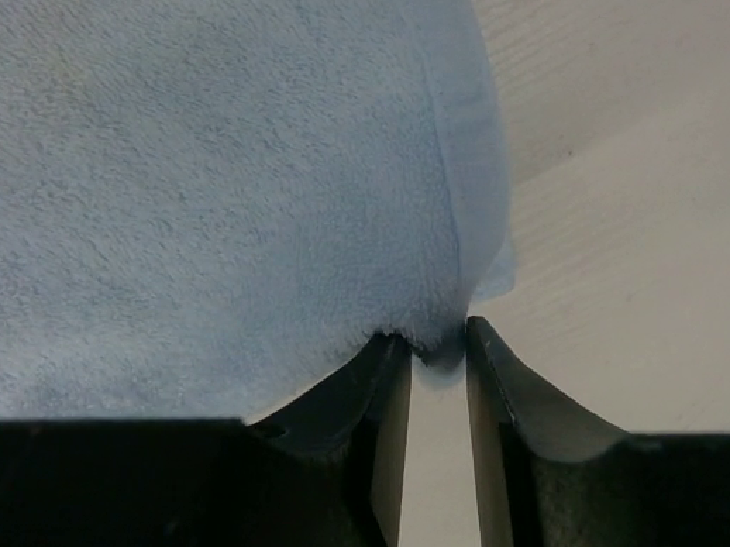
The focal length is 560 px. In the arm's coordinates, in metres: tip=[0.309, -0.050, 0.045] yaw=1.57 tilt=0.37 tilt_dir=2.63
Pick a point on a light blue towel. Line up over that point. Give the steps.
Light blue towel: at (244, 155)
Spot straight below the gripper: (421, 276)
Error right in the image ≈ -0.047 m
Error up in the image ≈ 0.040 m
Image right, in the arm's axes = (cos(yaw), sin(yaw)) = (cos(1.57), sin(1.57)) = (0.001, 1.000)
Image up, in the arm's axes = (-sin(yaw), cos(yaw)) = (-1.000, 0.001)
Move = error right × image right + error up × image up = -0.047 × (0.001, 1.000) + 0.040 × (-1.000, 0.001) = (-0.040, -0.047) m
Target = tip + move = (0.309, -0.050) + (-0.040, -0.047) = (0.269, -0.097) m
Length of the move = √((-0.040)² + (-0.047)²) = 0.062 m
Already lined up (within 0.02 m)? 0.062 ≥ 0.02, so no
